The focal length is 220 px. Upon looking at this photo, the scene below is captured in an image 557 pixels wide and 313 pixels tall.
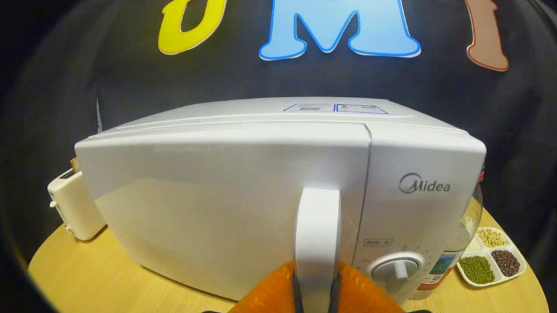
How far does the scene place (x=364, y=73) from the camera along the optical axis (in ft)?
1.313

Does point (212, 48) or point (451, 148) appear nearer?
point (451, 148)

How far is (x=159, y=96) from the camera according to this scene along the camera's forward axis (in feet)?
1.997

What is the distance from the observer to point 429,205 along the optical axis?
96mm

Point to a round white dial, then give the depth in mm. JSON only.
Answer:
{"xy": [397, 270], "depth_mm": 108}

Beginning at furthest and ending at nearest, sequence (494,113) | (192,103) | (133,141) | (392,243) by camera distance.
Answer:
(192,103) > (494,113) > (133,141) > (392,243)

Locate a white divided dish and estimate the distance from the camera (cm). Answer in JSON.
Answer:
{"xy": [491, 258], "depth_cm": 17.5}

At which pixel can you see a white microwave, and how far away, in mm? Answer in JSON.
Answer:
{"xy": [284, 195], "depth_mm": 116}

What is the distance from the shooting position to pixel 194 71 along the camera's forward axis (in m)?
0.543

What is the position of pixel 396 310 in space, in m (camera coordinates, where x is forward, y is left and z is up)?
(0.063, -0.050, -0.079)

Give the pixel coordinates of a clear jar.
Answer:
(450,255)

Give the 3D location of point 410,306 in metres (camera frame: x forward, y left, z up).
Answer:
(0.165, -0.153, -0.210)

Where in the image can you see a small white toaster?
[76,205]

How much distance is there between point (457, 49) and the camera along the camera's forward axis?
11.49 inches

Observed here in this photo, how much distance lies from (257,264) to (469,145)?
0.555ft

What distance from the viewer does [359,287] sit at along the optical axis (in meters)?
0.088

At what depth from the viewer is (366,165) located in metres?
0.098

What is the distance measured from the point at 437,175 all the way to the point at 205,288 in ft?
0.878

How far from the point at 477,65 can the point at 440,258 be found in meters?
0.474

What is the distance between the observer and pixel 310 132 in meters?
0.103

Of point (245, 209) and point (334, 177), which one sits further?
point (245, 209)

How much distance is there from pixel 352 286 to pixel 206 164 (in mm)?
113
